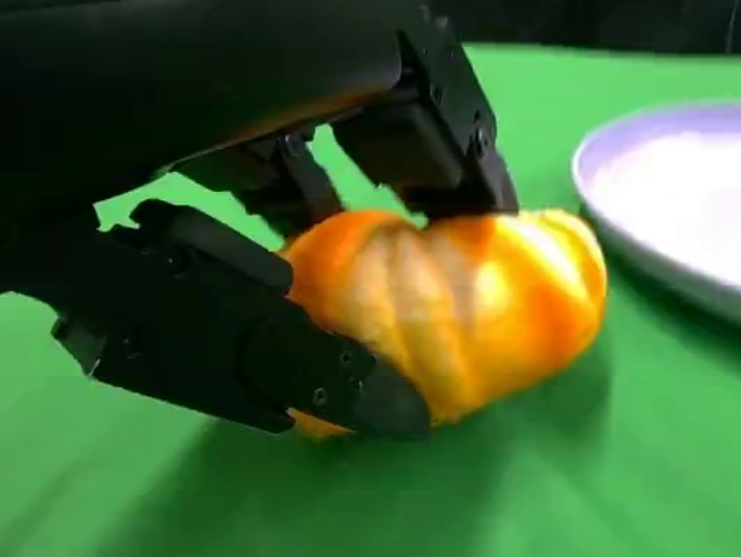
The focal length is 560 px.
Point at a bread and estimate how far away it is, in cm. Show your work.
Pixel: (447, 304)
Opposite edges: (445, 218), (446, 422)
Span in pixels = √((446 - 445)² + (422 - 218)²) = 204 px
Real span ≈ 5.0 cm
Distance from the camera = focal length × real span / span in pixels = 560 × 5.0 / 204 = 13.7 cm
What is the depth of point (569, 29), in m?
0.960
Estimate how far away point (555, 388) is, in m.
0.167
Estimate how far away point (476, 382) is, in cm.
13.3
